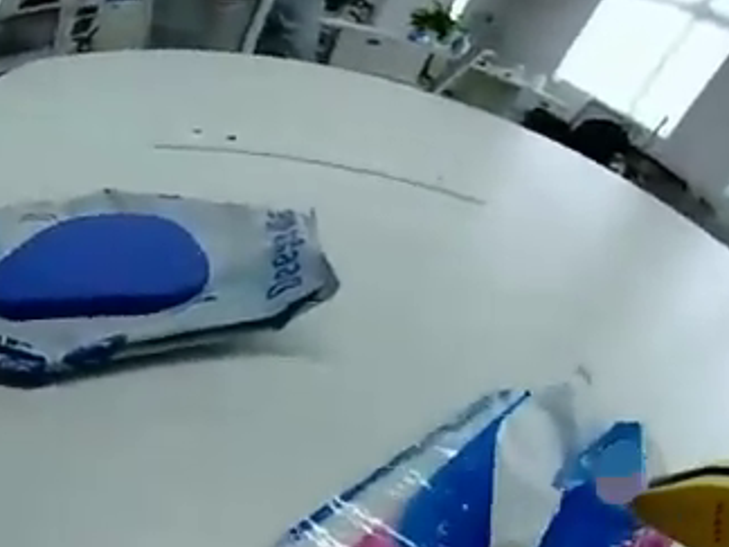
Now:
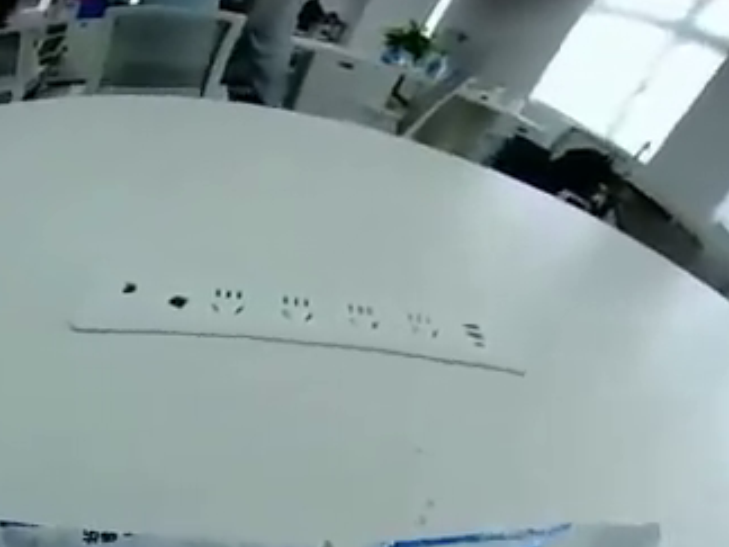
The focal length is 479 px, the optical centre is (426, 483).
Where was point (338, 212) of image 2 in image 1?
[350, 116]
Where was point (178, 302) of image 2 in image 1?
[230, 138]
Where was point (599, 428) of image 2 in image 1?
[547, 243]
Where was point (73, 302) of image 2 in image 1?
[156, 137]
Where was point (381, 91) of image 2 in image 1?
[410, 69]
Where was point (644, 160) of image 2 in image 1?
[663, 135]
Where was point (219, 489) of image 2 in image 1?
[247, 203]
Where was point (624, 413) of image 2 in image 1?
[575, 245]
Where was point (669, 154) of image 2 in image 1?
[687, 128]
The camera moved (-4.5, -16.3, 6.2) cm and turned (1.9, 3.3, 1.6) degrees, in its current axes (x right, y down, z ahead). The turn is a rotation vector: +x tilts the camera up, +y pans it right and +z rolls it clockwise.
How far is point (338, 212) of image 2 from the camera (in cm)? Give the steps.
In image 1: (350, 116)
Lens distortion: too large to triangulate
Estimated depth ≈ 36.8 cm
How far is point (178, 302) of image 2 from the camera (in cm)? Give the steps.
In image 1: (230, 138)
Lens distortion: too large to triangulate
Estimated depth ≈ 22.8 cm
